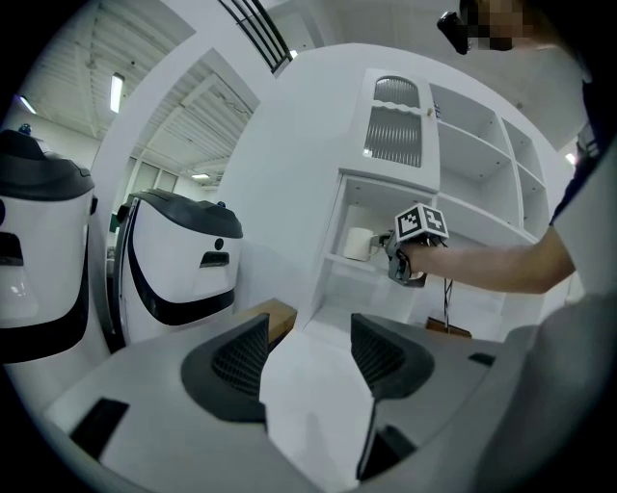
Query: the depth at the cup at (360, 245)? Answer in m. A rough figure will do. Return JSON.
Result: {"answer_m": 0.40}
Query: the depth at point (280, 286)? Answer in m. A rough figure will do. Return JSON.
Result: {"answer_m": 0.79}
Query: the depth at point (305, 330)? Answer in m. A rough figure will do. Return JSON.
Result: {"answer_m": 0.41}
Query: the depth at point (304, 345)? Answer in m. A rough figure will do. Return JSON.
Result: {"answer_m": 0.34}
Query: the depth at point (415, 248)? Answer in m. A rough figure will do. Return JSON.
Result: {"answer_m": 0.27}
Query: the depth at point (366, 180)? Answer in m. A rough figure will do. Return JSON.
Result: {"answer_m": 0.39}
